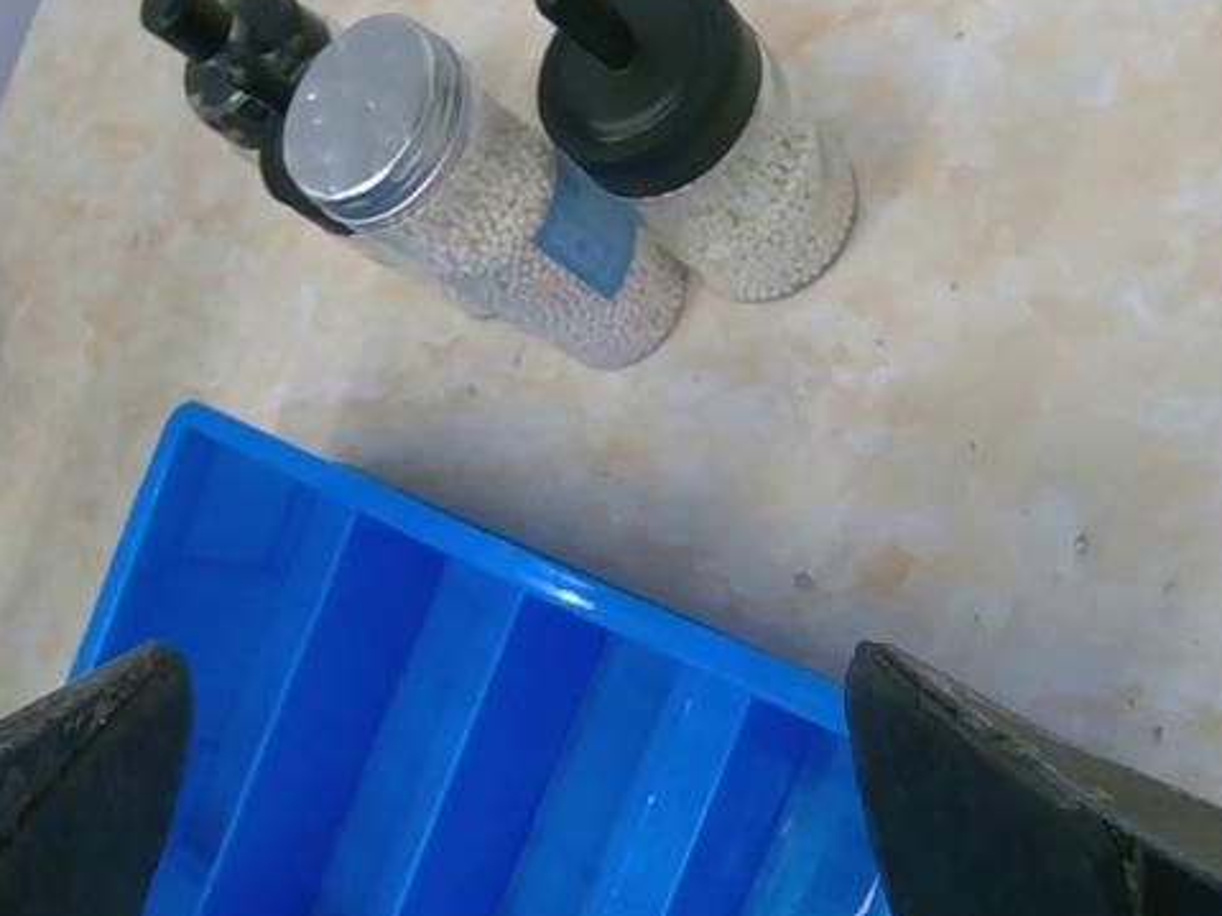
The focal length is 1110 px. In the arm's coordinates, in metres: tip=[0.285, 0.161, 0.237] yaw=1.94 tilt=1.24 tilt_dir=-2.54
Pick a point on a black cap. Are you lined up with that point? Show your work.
Black cap: at (654, 57)
Going straight down, the gripper lands at: (929, 768)
Offset right in the image ≈ -0.027 m
Offset up in the image ≈ 0.184 m
Image right, in the arm's axes = (cos(yaw), sin(yaw)) = (cos(1.94), sin(1.94)) = (-0.361, 0.933)
Image up, in the arm's axes = (-sin(yaw), cos(yaw)) = (-0.933, -0.361)
Move = offset right × image right + offset up × image up = -0.027 × (-0.361, 0.933) + 0.184 × (-0.933, -0.361) = (-0.162, -0.092) m
New position = tip + move = (0.285, 0.161) + (-0.162, -0.092) = (0.123, 0.069) m
Distance to move = √((-0.162)² + (-0.092)²) = 0.186 m
Lined up (within 0.02 m)? 0.186 ≥ 0.02, so no
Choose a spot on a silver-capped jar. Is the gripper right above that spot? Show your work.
Silver-capped jar: at (414, 159)
Going straight down, the gripper lands at: (929, 768)
Offset right in the image ≈ -0.084 m
Offset up in the image ≈ 0.154 m
Image right, in the arm's axes = (cos(yaw), sin(yaw)) = (cos(1.94), sin(1.94)) = (-0.361, 0.933)
Image up, in the arm's axes = (-sin(yaw), cos(yaw)) = (-0.933, -0.361)
Move = offset right × image right + offset up × image up = -0.084 × (-0.361, 0.933) + 0.154 × (-0.933, -0.361) = (-0.113, -0.134) m
New position = tip + move = (0.285, 0.161) + (-0.113, -0.134) = (0.172, 0.027) m
Distance to move = √((-0.113)² + (-0.134)²) = 0.175 m
Lined up (within 0.02 m)? 0.175 ≥ 0.02, so no
